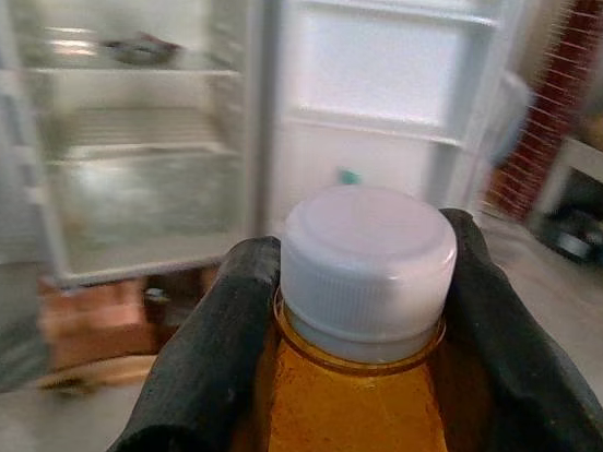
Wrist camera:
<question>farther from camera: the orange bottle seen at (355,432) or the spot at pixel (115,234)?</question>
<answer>The spot at pixel (115,234) is more distant.</answer>
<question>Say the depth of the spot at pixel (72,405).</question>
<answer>That's 928 millimetres.</answer>
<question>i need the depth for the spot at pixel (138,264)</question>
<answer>Looks like 968 millimetres.</answer>
